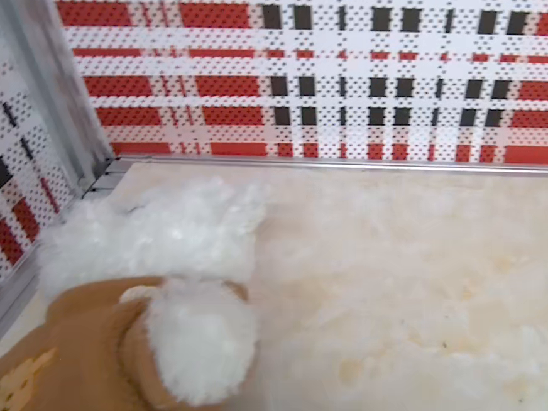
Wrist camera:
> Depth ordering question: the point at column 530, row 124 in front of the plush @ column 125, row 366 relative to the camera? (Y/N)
N
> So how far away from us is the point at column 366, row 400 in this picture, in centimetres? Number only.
26.4
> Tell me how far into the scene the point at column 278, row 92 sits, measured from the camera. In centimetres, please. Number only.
49.8
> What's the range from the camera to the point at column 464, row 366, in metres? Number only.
0.270
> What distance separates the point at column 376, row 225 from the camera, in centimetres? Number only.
39.6
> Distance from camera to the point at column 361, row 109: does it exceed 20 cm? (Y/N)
Y
